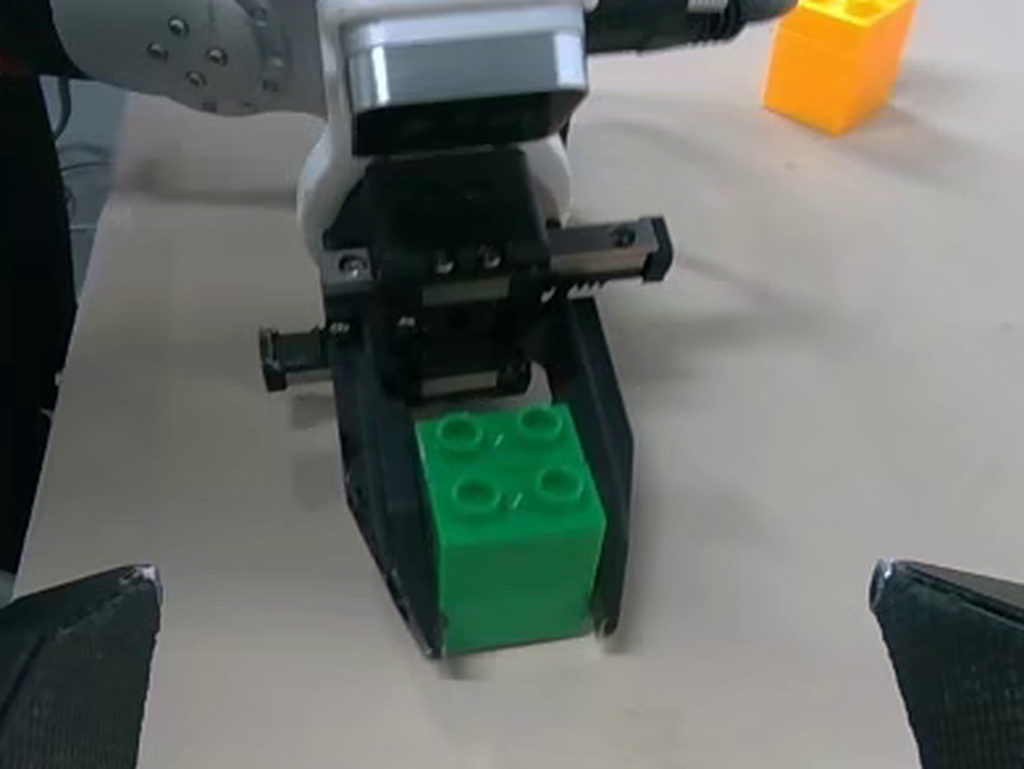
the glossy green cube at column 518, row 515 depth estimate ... 19 cm
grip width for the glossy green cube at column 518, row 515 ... 3 cm
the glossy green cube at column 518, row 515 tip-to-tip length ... 5 cm
